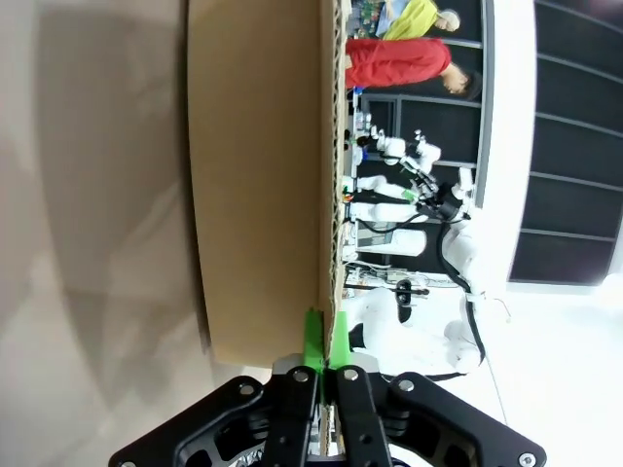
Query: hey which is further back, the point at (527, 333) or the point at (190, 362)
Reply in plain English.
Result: The point at (527, 333) is further away.
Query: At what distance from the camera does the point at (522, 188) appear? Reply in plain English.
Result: About 4.38 meters from the camera.
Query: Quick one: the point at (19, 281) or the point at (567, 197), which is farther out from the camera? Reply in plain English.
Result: That's the point at (567, 197).
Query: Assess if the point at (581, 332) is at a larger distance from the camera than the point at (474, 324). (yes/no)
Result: yes
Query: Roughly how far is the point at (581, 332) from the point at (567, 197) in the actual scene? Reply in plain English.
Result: Straight line: 1.99 meters.
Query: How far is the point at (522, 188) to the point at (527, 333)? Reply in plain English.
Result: Best guess: 2.03 meters.
